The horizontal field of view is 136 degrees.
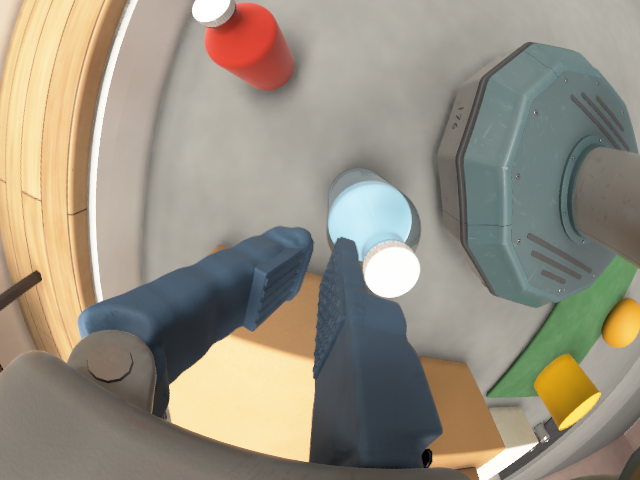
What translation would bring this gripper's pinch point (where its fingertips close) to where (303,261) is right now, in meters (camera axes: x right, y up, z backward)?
(-0.011, 0.002, 0.024)

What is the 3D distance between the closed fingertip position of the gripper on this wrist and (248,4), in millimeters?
323

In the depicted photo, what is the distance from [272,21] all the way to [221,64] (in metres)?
0.09

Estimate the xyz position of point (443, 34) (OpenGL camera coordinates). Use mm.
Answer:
(248, 413, -393)

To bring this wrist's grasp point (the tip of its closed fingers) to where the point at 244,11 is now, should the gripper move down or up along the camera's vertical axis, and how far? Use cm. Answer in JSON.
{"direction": "up", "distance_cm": 26.9}

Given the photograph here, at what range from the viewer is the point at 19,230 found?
0.35 metres

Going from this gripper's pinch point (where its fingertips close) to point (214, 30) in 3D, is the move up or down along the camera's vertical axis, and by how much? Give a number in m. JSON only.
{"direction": "up", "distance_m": 0.242}

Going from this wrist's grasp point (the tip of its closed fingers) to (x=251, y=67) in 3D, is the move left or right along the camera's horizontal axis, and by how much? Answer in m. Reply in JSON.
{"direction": "left", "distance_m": 0.092}

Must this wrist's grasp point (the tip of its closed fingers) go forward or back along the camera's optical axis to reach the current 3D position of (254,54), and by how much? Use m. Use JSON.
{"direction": "forward", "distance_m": 0.124}

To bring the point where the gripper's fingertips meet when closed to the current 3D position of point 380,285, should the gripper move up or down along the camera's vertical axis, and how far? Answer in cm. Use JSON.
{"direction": "down", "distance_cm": 2.8}

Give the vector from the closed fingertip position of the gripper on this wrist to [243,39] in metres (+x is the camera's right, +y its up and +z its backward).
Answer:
(-0.091, 0.241, -0.097)

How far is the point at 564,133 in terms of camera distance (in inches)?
10.62

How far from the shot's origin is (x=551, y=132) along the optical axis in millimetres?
273

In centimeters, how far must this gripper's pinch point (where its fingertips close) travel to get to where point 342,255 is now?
2.9

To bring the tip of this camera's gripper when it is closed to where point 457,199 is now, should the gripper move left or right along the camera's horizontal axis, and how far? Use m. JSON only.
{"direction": "right", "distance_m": 0.217}

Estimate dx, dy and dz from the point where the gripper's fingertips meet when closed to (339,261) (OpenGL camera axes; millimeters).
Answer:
(4, 3, 32)

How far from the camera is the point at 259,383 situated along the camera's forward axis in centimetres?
37.2

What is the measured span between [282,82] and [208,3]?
0.845 ft

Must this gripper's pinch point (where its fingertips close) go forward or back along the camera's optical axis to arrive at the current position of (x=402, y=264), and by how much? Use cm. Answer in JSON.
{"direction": "forward", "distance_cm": 8.0}

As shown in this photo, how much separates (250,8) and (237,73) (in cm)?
10.0
